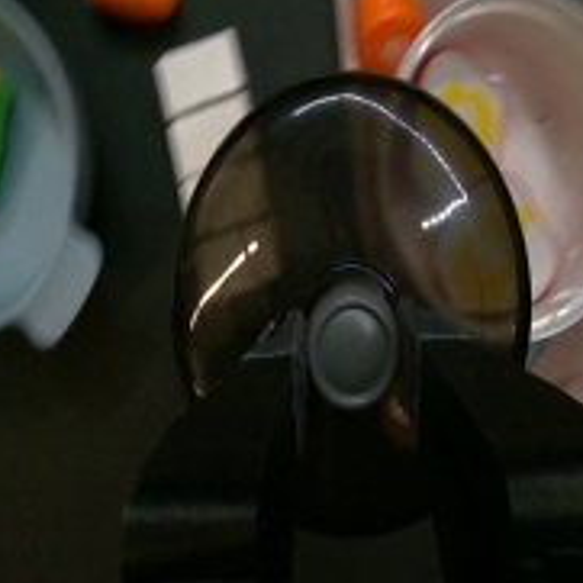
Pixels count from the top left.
- The blue-grey bowl located at (37, 198) or the spot at pixel (169, 533): which one is nearer the camera?
- the spot at pixel (169, 533)
- The spot at pixel (56, 317) or the spot at pixel (85, 581): which one is nearer the camera?
- the spot at pixel (56, 317)
- Looking at this photo, what's the depth of the pot located at (542, 136)?
- 25.6 centimetres
- Which object has the greater depth, the spot at pixel (188, 72) or the spot at pixel (98, 468)?
- the spot at pixel (98, 468)
- the depth at the spot at pixel (388, 578)?
- 27.3 centimetres
- Give me the range from the camera to the spot at pixel (487, 120).
- 25.3 centimetres
- Could you tell me how far apart the spot at pixel (85, 581) and the pot located at (542, 136) really are?
- 30.2 centimetres
